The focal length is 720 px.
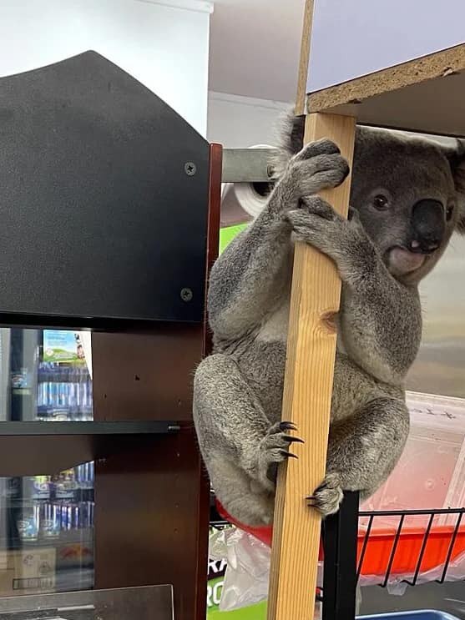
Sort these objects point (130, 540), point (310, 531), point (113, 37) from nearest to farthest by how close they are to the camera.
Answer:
point (310, 531) → point (130, 540) → point (113, 37)

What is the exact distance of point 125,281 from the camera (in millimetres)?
952

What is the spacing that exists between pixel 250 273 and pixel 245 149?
1.24ft

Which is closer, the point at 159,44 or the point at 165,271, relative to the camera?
the point at 165,271

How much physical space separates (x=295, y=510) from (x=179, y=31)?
1.81 m

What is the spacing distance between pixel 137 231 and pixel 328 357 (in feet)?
1.21

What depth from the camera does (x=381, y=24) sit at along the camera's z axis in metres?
0.62

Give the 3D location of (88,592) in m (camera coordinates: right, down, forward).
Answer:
(-0.20, 0.40, 1.02)

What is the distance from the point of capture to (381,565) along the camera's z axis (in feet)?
3.67

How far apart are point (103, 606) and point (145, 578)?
8.3 inches

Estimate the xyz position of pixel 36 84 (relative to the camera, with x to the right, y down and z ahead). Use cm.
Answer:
(-25, -29, 91)

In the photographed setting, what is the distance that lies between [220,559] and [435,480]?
19.5 inches

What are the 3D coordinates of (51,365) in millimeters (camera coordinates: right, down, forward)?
(-622, 189, 2469)

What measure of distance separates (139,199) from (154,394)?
35cm

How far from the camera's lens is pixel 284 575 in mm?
685

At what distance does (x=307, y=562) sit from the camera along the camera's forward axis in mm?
696

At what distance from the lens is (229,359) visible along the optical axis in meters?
0.97

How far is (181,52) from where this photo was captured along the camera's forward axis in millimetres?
2182

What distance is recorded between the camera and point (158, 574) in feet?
3.83

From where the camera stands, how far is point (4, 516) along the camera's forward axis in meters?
2.41

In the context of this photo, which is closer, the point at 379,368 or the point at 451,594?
the point at 379,368

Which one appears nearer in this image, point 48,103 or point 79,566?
point 48,103

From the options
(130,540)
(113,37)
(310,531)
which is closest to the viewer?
(310,531)
